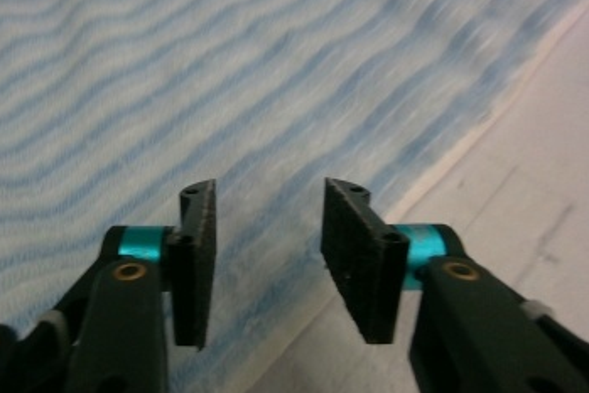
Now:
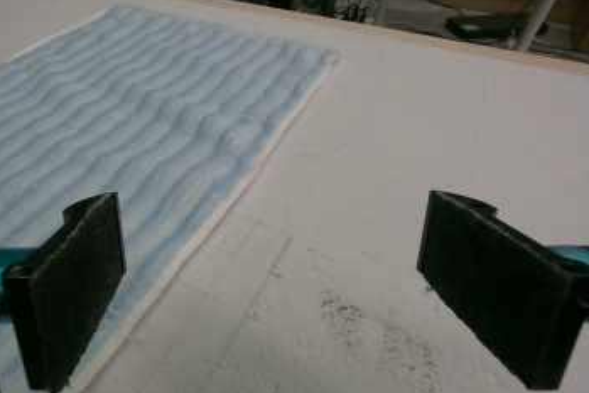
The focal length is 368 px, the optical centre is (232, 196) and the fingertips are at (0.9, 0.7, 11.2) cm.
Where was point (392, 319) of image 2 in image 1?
out of view
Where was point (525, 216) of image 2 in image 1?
out of view
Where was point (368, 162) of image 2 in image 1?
out of view
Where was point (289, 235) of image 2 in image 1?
[568, 200]
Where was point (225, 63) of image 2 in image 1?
out of view
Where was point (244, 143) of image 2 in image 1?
[498, 48]
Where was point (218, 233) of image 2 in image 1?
[455, 175]
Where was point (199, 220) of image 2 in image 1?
[436, 150]
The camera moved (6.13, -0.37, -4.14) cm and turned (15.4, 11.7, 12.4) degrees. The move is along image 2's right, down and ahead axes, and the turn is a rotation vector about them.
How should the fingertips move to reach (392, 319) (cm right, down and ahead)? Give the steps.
Match in image 1: out of view, so can't triangulate
Depth ~ 15.4 cm
Right of the camera = (x - centre x) * depth / focal length = (392 - 232) * 15.4 / 368 = 6.7 cm
Down from the camera = (y - centre y) * depth / focal length = (319 - 196) * 15.4 / 368 = 5.1 cm
From the fingertips = (right, down, depth) - fingertips = (6.7, 5.1, 15.4) - (0.9, 0.7, 11.2) = (5.8, 4.4, 4.2) cm
Between the fingers? no
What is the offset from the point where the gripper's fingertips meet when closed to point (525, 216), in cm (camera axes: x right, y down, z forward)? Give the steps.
Match in image 1: out of view, so can't triangulate
Depth ~ 19.0 cm
Right of the camera ~ 15.3 cm
Down from the camera ~ 1.0 cm
From the fingertips = (right, down, depth) - fingertips = (15.3, 1.0, 19.0) - (0.9, 0.7, 11.2) = (14.4, 0.3, 7.8) cm
Between the fingers? no
